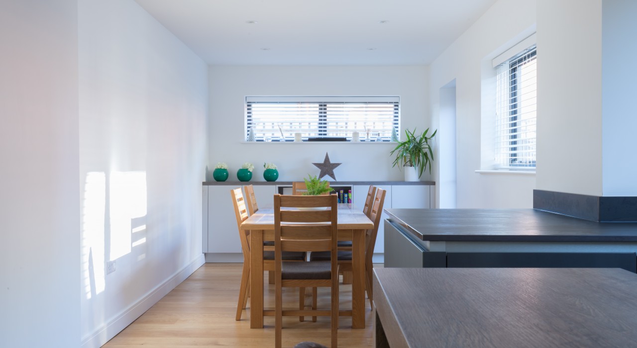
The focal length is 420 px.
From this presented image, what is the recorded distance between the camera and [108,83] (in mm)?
2945

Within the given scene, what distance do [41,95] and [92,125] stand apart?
2.59 feet

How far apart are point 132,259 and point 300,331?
1.42 m

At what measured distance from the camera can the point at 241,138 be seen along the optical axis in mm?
5613

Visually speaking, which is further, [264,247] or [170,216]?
[170,216]

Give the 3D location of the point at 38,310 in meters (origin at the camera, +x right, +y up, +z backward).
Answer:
(-1.27, -0.62, -1.93)

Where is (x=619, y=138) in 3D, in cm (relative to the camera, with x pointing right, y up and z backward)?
(121, 14, -170)

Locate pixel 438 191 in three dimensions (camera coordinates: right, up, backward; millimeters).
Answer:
(1428, -204, -5047)

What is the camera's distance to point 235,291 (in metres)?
3.97

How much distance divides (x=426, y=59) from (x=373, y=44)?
1.04 metres

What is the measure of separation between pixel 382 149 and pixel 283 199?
3.25 m

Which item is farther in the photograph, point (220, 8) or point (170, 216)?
point (170, 216)

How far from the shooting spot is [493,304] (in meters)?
0.65

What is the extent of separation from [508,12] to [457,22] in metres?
0.73

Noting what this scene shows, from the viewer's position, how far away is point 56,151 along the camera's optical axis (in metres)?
2.09

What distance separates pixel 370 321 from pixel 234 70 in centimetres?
375

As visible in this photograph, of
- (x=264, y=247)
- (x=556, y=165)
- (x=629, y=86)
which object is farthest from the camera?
(x=264, y=247)

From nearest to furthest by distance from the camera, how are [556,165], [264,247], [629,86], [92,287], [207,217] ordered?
[629,86], [556,165], [92,287], [264,247], [207,217]

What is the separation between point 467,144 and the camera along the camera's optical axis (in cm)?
407

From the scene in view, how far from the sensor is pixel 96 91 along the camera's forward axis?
278cm

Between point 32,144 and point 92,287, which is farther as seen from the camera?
point 92,287

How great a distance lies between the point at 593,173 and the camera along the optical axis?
176 cm

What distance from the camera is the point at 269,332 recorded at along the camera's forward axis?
2.96 m
